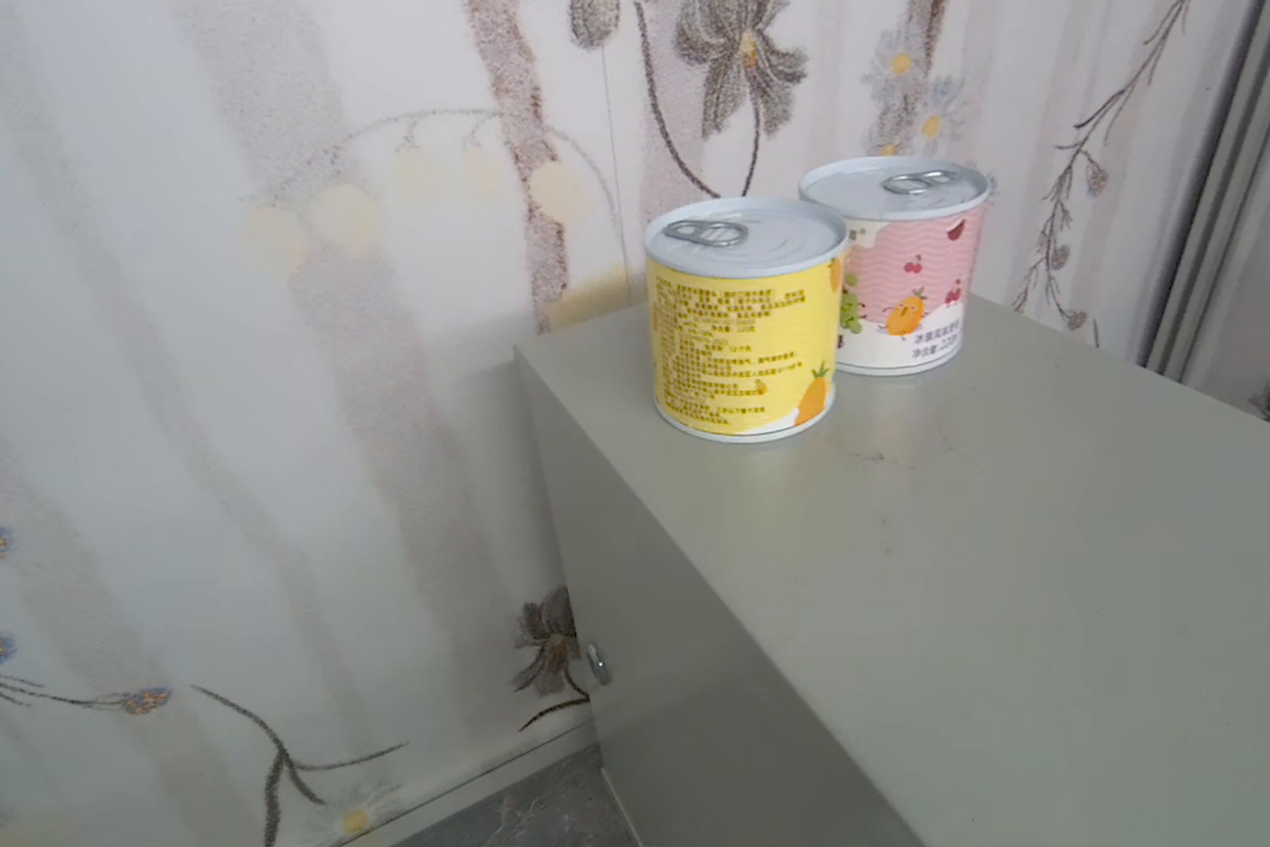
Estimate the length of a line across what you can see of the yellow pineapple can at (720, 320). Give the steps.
Real size ~ 6.7 cm
Edges: (651, 320), (839, 320)
Size in pixels = 839 - 651 = 188 px
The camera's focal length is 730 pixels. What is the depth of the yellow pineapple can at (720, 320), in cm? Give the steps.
Distance = focal length * real size / size in pixels = 730 * 6.7 / 188 = 26.0 cm
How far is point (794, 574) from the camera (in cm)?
22.1
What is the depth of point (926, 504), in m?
0.241
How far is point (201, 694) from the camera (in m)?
0.467
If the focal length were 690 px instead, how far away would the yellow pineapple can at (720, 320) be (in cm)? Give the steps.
Distance = focal length * real size / size in pixels = 690 * 6.7 / 188 = 24.6 cm
